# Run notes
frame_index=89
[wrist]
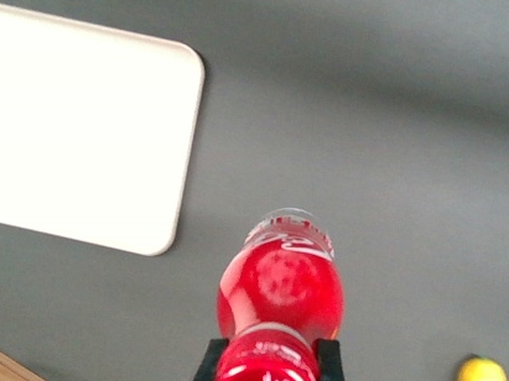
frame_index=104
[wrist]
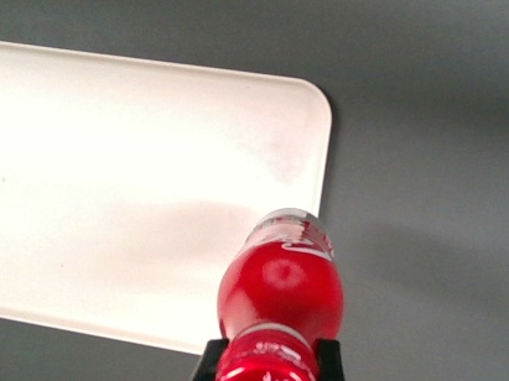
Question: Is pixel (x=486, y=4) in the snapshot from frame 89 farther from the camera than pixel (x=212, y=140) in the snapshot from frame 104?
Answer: yes

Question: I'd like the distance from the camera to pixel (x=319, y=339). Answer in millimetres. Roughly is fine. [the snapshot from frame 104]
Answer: 147 mm

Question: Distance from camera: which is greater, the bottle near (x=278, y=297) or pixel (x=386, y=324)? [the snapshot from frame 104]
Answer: pixel (x=386, y=324)

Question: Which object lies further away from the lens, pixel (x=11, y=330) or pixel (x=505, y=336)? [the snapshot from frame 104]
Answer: pixel (x=11, y=330)

